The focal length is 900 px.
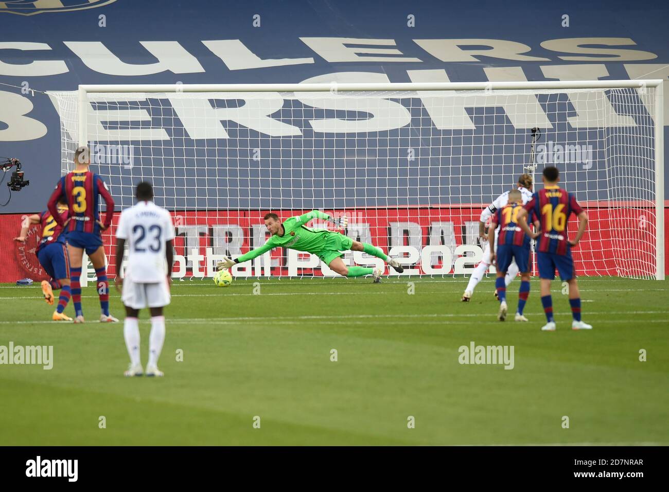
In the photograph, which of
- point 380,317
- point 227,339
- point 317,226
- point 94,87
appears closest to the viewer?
point 227,339

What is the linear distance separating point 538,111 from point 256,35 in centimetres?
969

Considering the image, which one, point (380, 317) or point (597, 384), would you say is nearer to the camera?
point (597, 384)

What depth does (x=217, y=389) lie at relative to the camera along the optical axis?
7.56 meters

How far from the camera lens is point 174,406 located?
6.86 m

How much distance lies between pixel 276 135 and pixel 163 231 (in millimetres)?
20749

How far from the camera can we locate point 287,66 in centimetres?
2986

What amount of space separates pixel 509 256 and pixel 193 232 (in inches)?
474

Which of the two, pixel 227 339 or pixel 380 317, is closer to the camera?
pixel 227 339

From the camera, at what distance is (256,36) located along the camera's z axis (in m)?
30.2

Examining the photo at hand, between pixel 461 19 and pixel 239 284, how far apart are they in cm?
1430

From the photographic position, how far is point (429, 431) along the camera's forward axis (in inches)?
235

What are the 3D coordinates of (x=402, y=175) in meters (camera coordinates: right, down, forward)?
(2.13, -2.23, 28.25)

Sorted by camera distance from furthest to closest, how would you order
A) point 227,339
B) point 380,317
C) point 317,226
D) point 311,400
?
point 317,226, point 380,317, point 227,339, point 311,400

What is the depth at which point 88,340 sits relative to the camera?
10.7 meters

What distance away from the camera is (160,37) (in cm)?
2983

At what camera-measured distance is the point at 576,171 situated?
75.5 ft

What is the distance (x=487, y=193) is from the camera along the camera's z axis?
26766 millimetres

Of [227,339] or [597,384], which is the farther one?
[227,339]

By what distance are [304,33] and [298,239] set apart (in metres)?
12.5

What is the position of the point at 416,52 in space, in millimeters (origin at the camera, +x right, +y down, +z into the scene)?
(2756, -6506, 30078)

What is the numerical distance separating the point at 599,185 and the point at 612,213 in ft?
11.4

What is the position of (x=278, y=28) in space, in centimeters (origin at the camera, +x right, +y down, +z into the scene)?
(-189, -736, 3025)
